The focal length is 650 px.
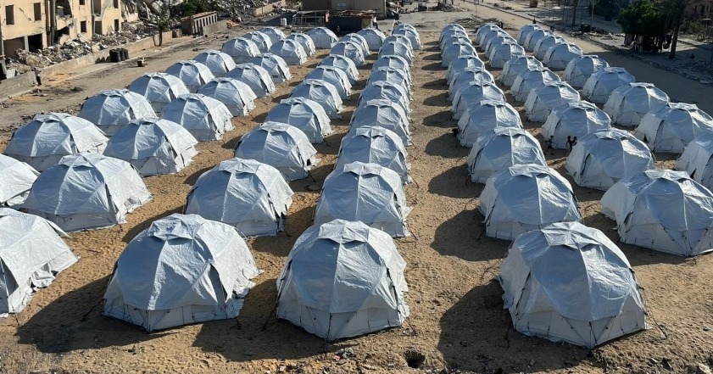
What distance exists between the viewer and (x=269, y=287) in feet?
56.2

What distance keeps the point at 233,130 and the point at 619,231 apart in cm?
1837

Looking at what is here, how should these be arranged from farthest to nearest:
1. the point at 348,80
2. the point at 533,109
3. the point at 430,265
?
the point at 348,80, the point at 533,109, the point at 430,265

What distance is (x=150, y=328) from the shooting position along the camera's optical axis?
15.2 m

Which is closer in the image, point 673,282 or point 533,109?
point 673,282

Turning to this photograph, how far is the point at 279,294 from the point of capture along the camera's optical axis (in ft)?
51.5

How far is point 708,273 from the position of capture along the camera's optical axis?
17.8 m

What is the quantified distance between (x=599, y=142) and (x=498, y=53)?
2370 cm

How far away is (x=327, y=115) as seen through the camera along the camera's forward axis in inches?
1260

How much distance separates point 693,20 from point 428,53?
27.4 metres

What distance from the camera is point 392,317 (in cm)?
1538

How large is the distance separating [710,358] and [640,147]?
446 inches

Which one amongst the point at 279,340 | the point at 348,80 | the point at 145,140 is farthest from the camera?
the point at 348,80

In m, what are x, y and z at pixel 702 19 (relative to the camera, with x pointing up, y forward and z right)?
(16.88, 65.19, 34.79)

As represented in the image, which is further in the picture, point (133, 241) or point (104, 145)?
point (104, 145)

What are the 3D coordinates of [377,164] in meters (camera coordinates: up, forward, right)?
(0.76, 22.44, 0.73)

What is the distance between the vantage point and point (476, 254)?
1891 centimetres

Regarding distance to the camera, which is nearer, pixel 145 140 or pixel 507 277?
pixel 507 277

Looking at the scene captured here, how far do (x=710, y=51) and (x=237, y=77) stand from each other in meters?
38.1

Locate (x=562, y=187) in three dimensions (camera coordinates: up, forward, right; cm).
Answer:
(0, 2038, 648)

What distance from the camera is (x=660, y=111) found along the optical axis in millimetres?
28000

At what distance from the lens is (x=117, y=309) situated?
15727mm

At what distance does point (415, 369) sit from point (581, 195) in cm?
1202
